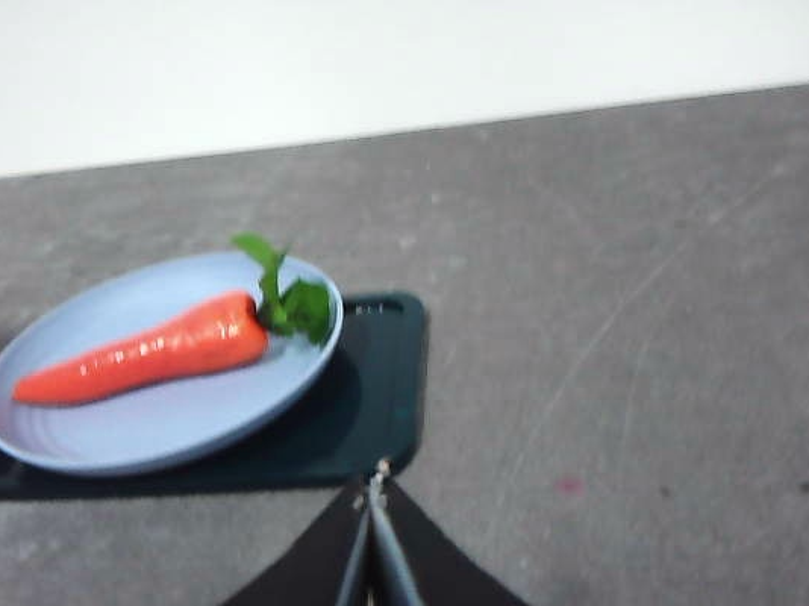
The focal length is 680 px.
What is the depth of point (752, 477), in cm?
27.6
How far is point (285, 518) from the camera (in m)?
0.300
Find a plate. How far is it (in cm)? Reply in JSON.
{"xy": [171, 423], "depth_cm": 35.4}
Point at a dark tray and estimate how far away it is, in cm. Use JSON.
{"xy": [361, 415], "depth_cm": 34.1}
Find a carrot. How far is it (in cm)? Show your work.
Location: (215, 337)
Opposite edges: (40, 404), (256, 321)
Span in pixels = √((256 - 40)² + (404 - 321)²) = 231 px
Physical span ≈ 12.5 cm
Distance = focal length · physical span / span in pixels = 680 · 12.5 / 231 = 36.8 cm
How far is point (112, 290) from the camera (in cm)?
44.1
